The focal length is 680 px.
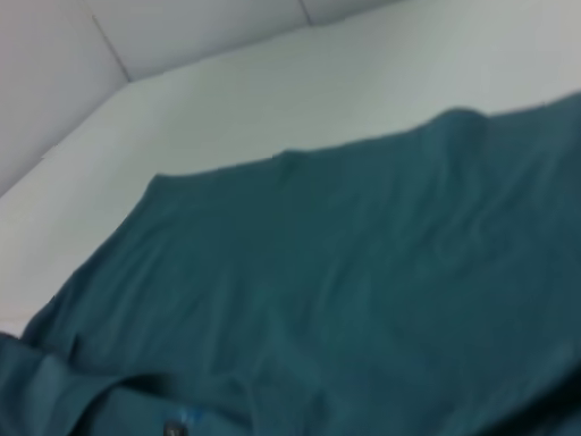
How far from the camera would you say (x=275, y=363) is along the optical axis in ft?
1.416

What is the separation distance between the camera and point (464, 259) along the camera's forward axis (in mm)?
431

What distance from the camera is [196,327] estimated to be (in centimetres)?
50.2

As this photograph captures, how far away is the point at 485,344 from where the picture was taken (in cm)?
36.8

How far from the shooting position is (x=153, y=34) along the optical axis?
1.138 m

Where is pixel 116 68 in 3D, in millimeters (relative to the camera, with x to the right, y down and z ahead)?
(-307, -264, 1213)

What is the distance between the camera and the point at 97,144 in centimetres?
100.9

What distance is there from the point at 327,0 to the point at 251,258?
1.818ft

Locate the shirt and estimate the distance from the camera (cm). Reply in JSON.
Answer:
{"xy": [386, 304], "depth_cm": 42.8}

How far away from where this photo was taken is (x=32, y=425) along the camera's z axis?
497 mm

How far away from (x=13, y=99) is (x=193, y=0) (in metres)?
0.314

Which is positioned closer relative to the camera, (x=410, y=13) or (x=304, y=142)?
(x=304, y=142)

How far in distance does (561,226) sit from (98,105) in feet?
3.056

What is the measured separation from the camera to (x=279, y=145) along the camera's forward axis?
2.331ft

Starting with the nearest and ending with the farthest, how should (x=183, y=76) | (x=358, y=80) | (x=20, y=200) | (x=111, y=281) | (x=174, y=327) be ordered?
1. (x=174, y=327)
2. (x=111, y=281)
3. (x=358, y=80)
4. (x=20, y=200)
5. (x=183, y=76)

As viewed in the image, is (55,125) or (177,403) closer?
(177,403)

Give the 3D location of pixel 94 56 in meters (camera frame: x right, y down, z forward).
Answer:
(-0.335, -0.277, 1.178)

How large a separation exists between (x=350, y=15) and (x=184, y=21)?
0.927 ft
